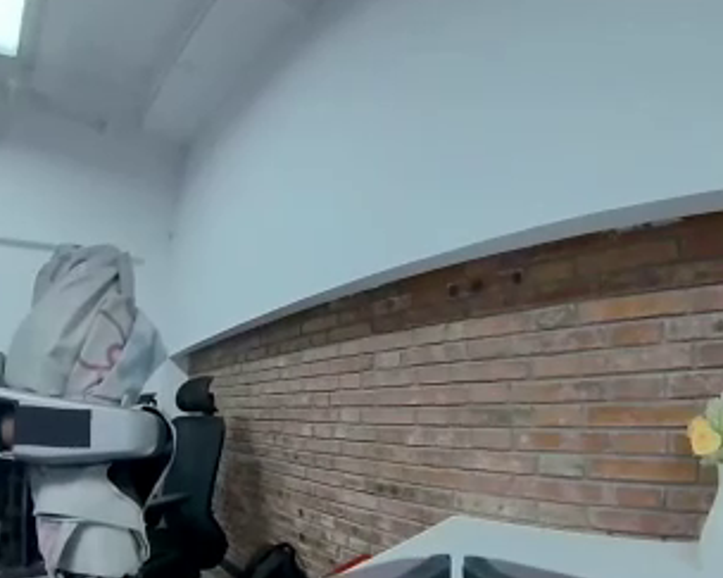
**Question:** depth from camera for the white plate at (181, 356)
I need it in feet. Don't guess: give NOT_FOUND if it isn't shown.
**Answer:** NOT_FOUND

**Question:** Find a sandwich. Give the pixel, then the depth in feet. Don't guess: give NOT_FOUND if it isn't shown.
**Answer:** NOT_FOUND

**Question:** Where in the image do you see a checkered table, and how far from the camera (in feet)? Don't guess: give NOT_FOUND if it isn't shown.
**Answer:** NOT_FOUND

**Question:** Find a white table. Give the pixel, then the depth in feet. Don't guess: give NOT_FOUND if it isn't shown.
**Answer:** (640, 574), 1.2 feet

